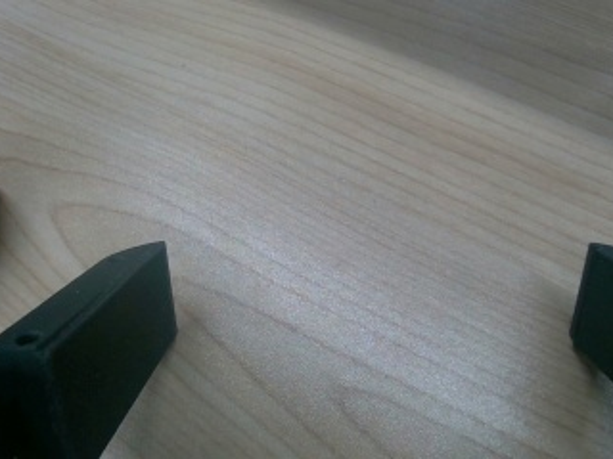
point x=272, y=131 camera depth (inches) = 4
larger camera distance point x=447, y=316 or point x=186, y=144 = point x=186, y=144
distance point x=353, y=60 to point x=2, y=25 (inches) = 4
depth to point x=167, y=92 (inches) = 5
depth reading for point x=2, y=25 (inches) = 5
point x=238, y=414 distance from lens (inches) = 3
